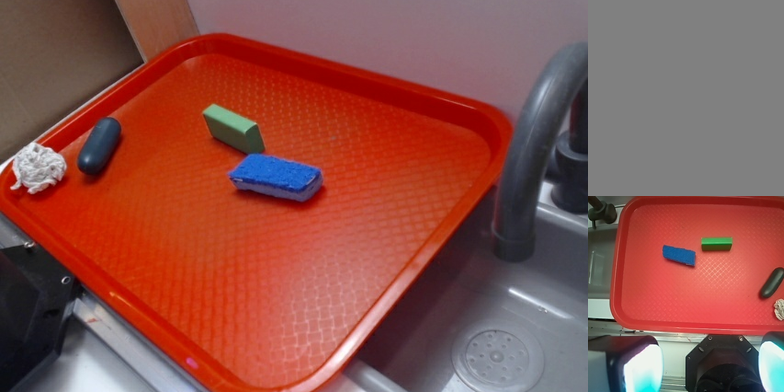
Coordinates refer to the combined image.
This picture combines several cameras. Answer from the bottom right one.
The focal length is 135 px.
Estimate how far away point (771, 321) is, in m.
0.273
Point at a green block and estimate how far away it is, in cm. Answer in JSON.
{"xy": [716, 243], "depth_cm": 26.5}
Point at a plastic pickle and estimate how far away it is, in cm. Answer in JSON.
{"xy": [772, 282], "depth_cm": 26.2}
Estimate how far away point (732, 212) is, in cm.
29.3
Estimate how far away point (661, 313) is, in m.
0.279
